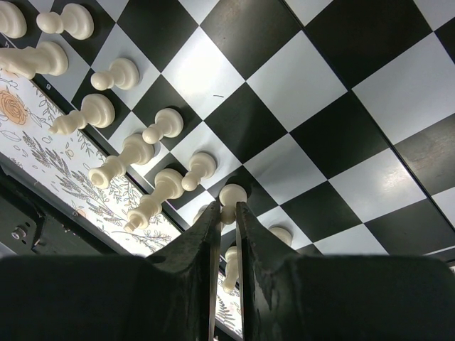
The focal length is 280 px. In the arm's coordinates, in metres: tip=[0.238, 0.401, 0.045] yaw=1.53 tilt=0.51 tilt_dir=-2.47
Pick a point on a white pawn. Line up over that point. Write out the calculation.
White pawn: at (75, 20)
Spot straight below the gripper: (229, 205)
Error right in the image ≈ -0.079 m
Error up in the image ≈ 0.090 m
Image right, in the arm's axes = (cos(yaw), sin(yaw)) = (cos(1.53), sin(1.53)) = (0.041, 0.999)
Image up, in the arm's axes = (-sin(yaw), cos(yaw)) = (-0.999, 0.041)
Move = error right × image right + error up × image up = -0.079 × (0.041, 0.999) + 0.090 × (-0.999, 0.041) = (-0.093, -0.075) m
New position = tip + move = (0.238, 0.401) + (-0.093, -0.075) = (0.145, 0.326) m
Distance to move = √((-0.093)² + (-0.075)²) = 0.119 m
Lined up before the move (within 0.02 m)? 0.119 ≥ 0.02, so no
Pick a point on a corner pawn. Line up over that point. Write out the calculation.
Corner pawn: at (122, 74)
Spot straight below the gripper: (229, 205)
Error right in the image ≈ -0.057 m
Error up in the image ≈ 0.066 m
Image right, in the arm's axes = (cos(yaw), sin(yaw)) = (cos(1.53), sin(1.53)) = (0.041, 0.999)
Image up, in the arm's axes = (-sin(yaw), cos(yaw)) = (-0.999, 0.041)
Move = error right × image right + error up × image up = -0.057 × (0.041, 0.999) + 0.066 × (-0.999, 0.041) = (-0.068, -0.054) m
New position = tip + move = (0.238, 0.401) + (-0.068, -0.054) = (0.170, 0.347) m
Distance to move = √((-0.068)² + (-0.054)²) = 0.087 m
Lined up before the move (within 0.02 m)? 0.087 ≥ 0.02, so no
